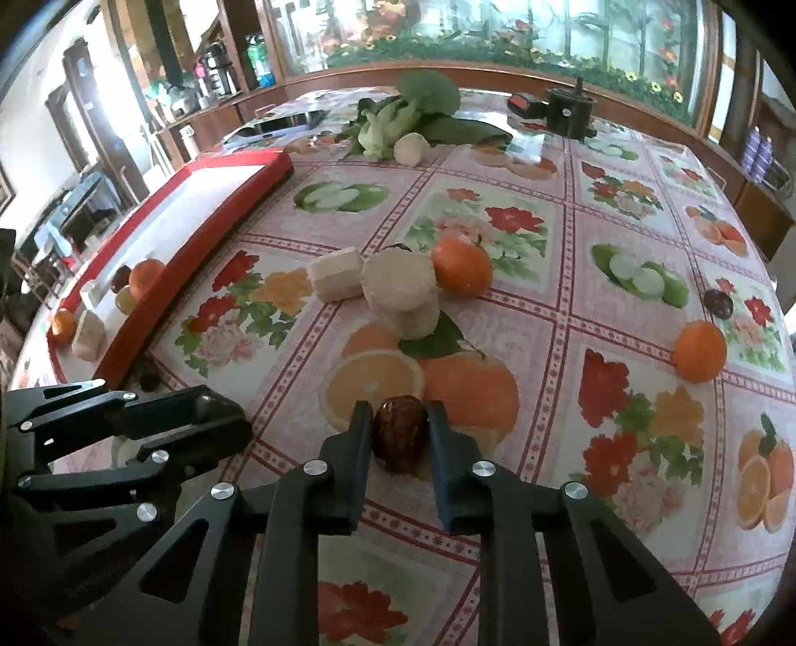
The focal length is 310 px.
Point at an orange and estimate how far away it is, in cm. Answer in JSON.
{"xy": [461, 266], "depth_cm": 13.9}
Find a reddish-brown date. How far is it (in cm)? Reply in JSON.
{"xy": [399, 438], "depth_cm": 10.9}
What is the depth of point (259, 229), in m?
0.22
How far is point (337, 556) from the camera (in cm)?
9.9
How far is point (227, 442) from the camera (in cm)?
11.1
